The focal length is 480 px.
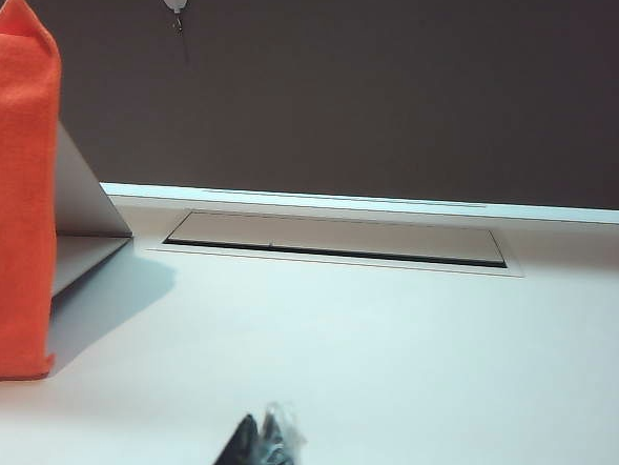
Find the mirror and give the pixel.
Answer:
[83, 214]

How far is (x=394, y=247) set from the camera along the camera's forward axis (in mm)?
533

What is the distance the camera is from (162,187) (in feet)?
2.13

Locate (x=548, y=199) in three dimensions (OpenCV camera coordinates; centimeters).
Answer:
(29.2, -4.0, 59.1)

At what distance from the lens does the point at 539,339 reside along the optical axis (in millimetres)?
390

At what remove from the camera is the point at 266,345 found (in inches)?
14.86

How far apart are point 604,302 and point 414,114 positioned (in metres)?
0.28

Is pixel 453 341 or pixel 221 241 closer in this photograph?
pixel 453 341

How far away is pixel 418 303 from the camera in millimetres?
435

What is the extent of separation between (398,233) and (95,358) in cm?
35.2

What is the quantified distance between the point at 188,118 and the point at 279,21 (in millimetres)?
162

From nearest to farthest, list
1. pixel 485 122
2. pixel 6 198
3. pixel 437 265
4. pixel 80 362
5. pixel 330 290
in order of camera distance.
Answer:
pixel 6 198, pixel 80 362, pixel 330 290, pixel 437 265, pixel 485 122

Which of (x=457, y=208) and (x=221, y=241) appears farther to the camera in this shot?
(x=457, y=208)

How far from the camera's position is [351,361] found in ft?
1.19

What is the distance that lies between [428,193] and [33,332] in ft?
1.49

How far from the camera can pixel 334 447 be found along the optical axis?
0.29 metres

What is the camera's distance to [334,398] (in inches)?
12.89

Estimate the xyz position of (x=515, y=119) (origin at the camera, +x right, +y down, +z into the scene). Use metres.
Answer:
(0.236, -0.129, 0.553)
